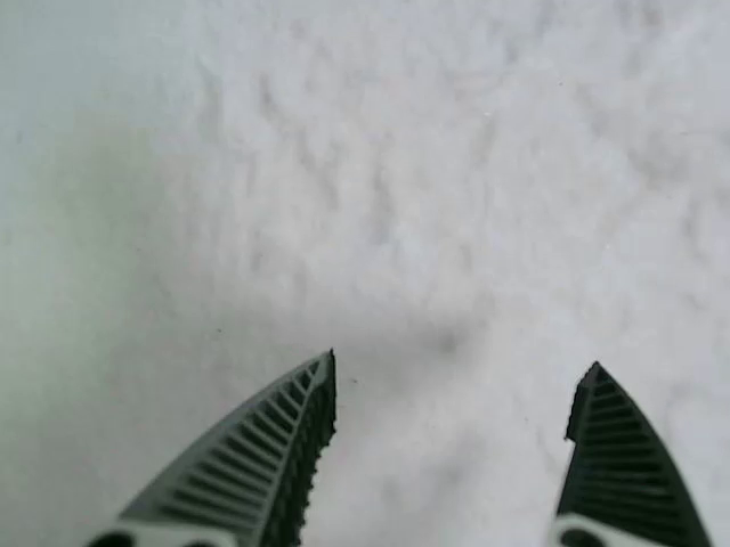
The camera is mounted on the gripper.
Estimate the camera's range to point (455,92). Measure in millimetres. 147 mm
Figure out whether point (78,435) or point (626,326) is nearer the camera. point (626,326)
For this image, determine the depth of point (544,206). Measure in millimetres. 140 mm
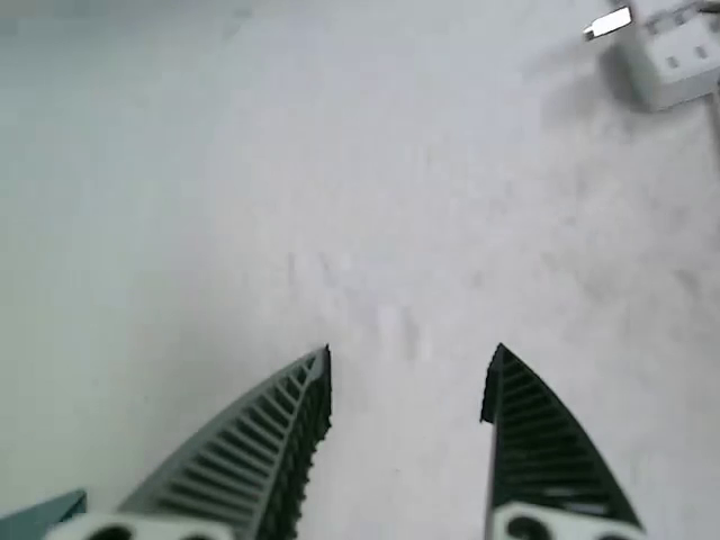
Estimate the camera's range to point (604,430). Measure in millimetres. 191 mm
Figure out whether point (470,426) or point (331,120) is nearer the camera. point (470,426)
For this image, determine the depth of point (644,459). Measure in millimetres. 185 mm
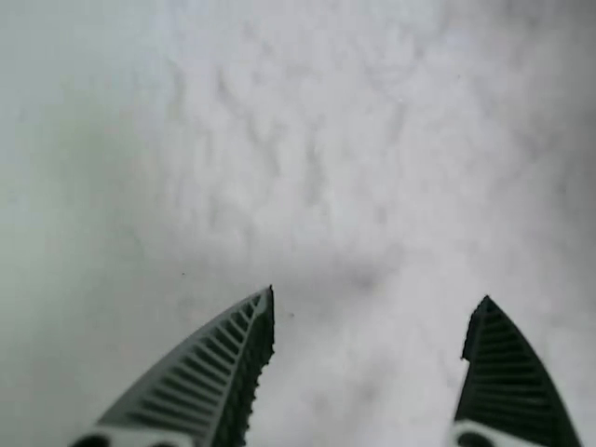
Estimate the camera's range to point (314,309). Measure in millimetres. 147 mm
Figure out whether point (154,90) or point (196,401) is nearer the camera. point (196,401)
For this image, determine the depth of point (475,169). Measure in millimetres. 141 mm
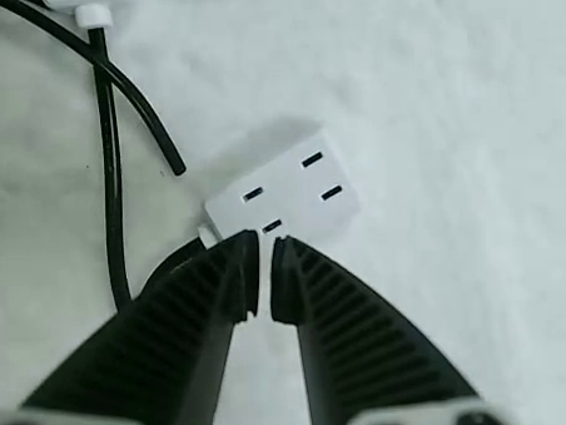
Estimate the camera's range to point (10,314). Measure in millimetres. 216 mm
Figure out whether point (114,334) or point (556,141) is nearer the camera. point (114,334)
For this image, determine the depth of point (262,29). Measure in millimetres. 187 mm
